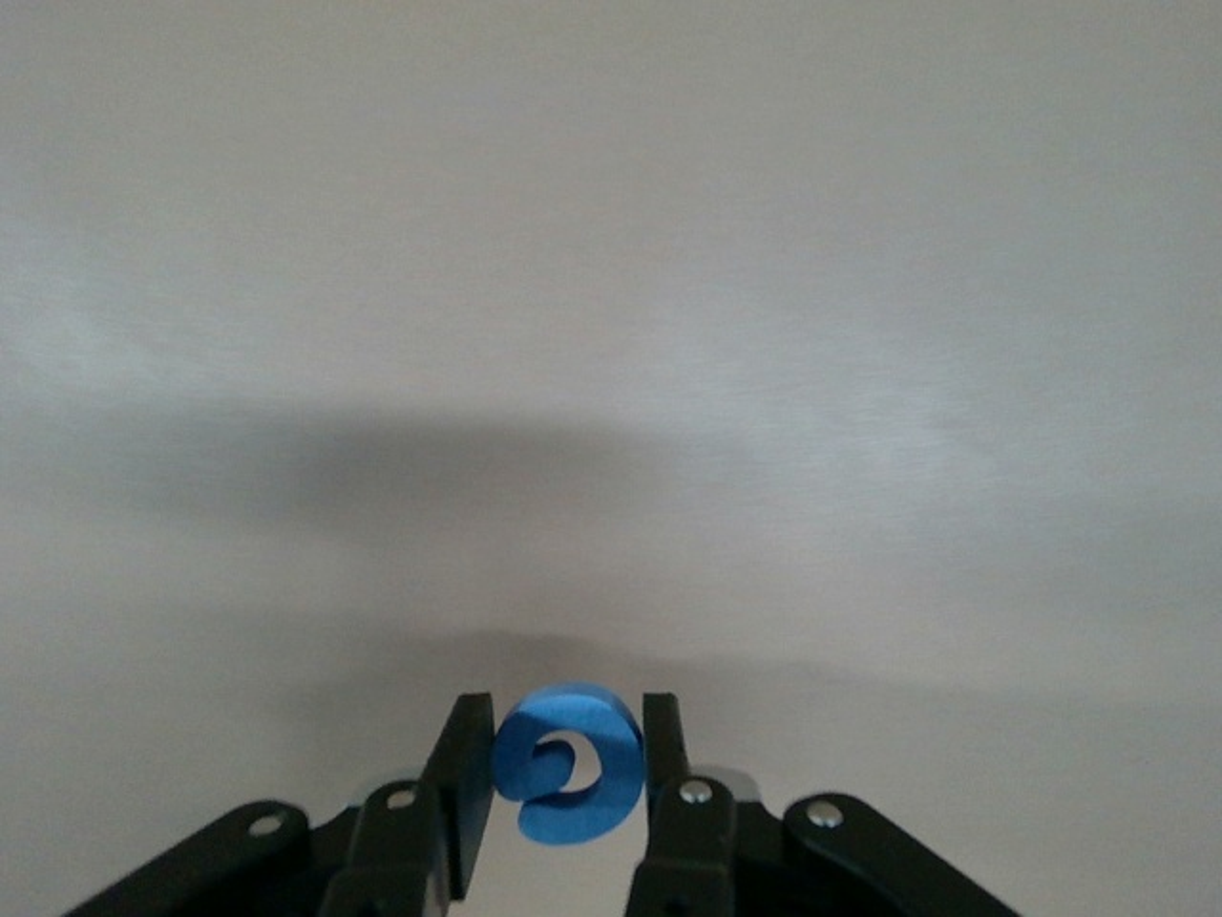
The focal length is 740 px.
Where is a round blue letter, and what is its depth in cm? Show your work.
Location: (568, 763)
Endpoints: (529, 694), (611, 830)
Span in pixels = sqrt((611 - 529)^2 + (830 - 694)^2) = 159 px
True span ≈ 3.2 cm
Distance = focal length * true span / span in pixels = 740 * 3.2 / 159 = 14.9 cm
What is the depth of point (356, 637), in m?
0.210
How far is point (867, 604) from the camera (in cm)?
20.9
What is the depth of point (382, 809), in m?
0.113
